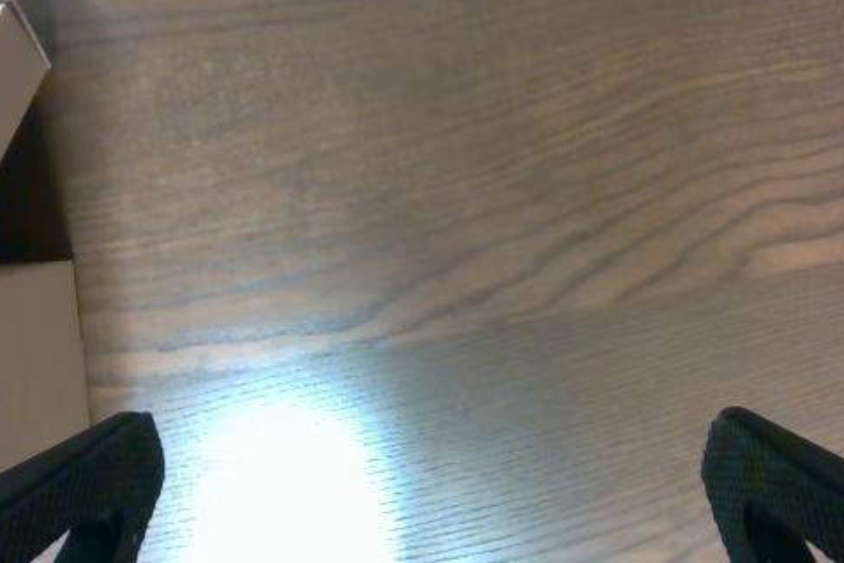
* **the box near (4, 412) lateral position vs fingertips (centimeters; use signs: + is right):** -19.8
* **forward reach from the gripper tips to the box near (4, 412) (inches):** 5.2
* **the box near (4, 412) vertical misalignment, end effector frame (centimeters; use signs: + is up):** -10.9
